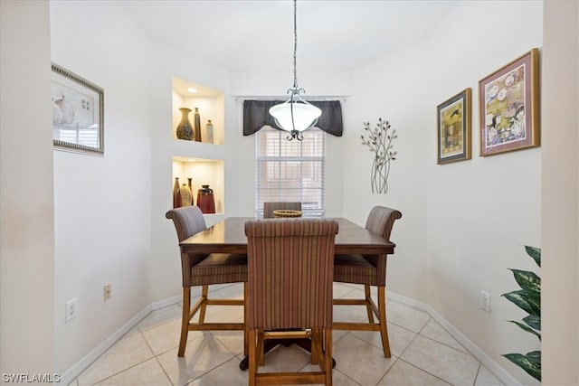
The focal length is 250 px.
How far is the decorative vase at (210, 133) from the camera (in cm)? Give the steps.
Edge pixels: (209, 119), (209, 143)
Real size ≈ 28.8 cm
Size in the image = 143 − 119 = 24 px
Distance = focal length × real size ÷ size in the image = 250 × 28.8 ÷ 24 = 300.0 cm
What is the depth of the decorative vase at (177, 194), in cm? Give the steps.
Edge pixels: (176, 177), (177, 208)
Real size ≈ 33.7 cm
Size in the image = √((177 − 176)² + (208 − 177)²) = 31 px
Distance = focal length × real size ÷ size in the image = 250 × 33.7 ÷ 31 = 271.8 cm
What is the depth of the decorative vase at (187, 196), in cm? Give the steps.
Edge pixels: (185, 183), (187, 206)
Real size ≈ 25.5 cm
Size in the image = √((187 − 185)² + (206 − 183)²) = 23 px
Distance = focal length × real size ÷ size in the image = 250 × 25.5 ÷ 23 = 277.2 cm
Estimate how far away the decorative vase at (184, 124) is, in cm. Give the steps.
Edge pixels: (184, 107), (184, 140)
Real size ≈ 36.3 cm
Size in the image = 140 − 107 = 33 px
Distance = focal length × real size ÷ size in the image = 250 × 36.3 ÷ 33 = 275.0 cm
